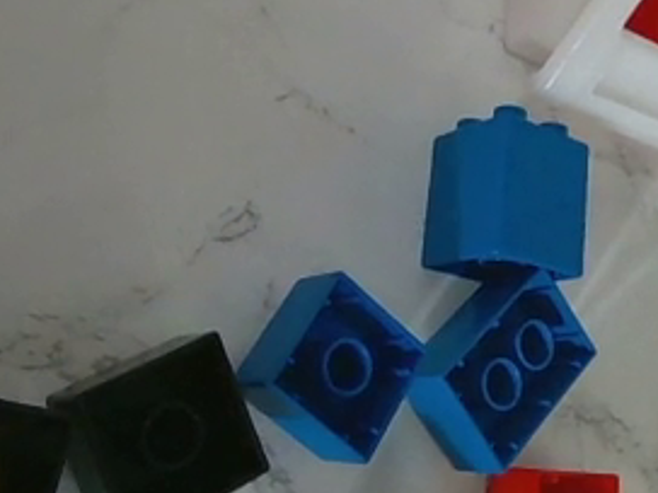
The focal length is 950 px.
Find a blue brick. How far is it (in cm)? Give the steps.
Position in the image: (511, 177)
Edge pixels: (505, 107), (505, 271)
Size in pixels = 271 − 107 = 164 px
Actual size ≈ 4.3 cm
Distance = focal length × actual size ÷ size in pixels = 950 × 4.3 ÷ 164 = 24.9 cm
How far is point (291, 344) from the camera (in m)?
0.21
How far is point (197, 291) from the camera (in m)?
0.22
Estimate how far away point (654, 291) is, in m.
0.32
